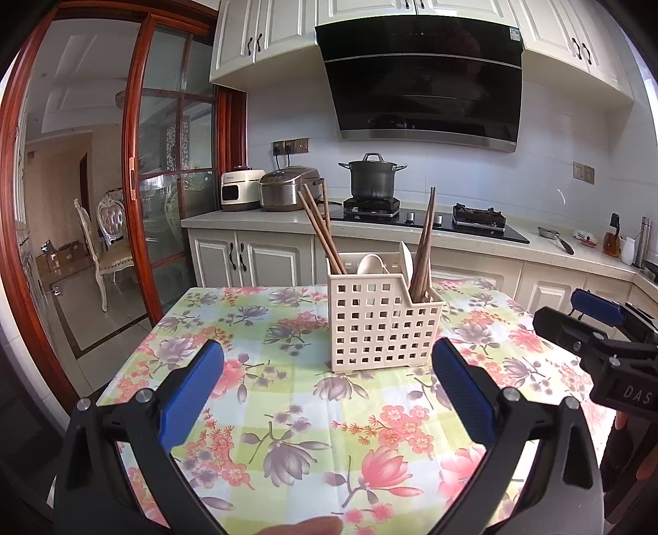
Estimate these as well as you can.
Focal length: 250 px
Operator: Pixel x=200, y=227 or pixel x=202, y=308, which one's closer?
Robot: pixel x=202, y=308
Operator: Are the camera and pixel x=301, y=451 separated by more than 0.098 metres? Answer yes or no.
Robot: yes
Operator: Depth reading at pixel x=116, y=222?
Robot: around 2.399 metres
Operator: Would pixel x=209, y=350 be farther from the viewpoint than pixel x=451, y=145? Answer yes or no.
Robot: no
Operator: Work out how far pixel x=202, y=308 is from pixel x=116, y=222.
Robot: around 3.191 metres
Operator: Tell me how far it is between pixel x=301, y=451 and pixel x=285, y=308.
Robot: around 0.317 metres
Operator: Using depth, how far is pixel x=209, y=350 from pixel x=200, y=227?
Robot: around 1.212 metres
